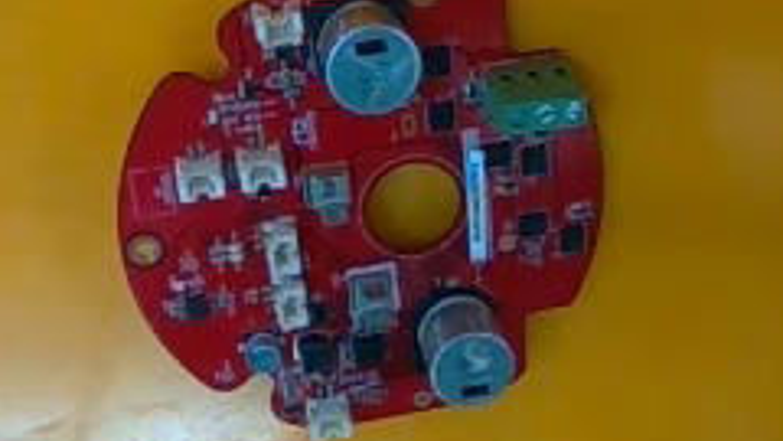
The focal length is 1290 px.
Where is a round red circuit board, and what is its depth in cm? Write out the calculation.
Position in the image: (246, 223)
Edge pixels: (126, 258), (595, 140)
Size in the image = sqrt((595 - 126)^2 + (258 - 140)^2) = 484 px
Real size: about 9.0 cm
Distance = focal length * real size / size in the image = 1290 * 9.0 / 484 = 24.0 cm
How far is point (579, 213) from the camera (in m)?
0.250
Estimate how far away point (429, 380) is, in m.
0.241
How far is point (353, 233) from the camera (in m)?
0.242
